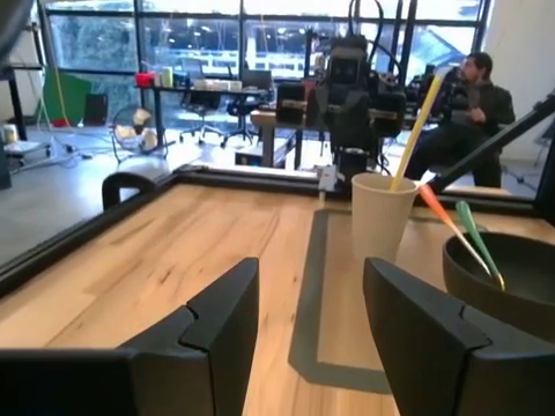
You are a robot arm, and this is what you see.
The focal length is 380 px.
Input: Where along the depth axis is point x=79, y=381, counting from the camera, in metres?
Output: About 0.04 metres.
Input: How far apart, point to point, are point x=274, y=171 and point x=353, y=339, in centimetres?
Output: About 57 centimetres.
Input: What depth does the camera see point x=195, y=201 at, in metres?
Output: About 0.71 metres.
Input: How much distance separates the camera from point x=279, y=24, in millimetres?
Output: About 3892 millimetres.
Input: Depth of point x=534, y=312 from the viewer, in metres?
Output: About 0.30 metres.
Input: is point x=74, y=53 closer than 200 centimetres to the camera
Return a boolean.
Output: False
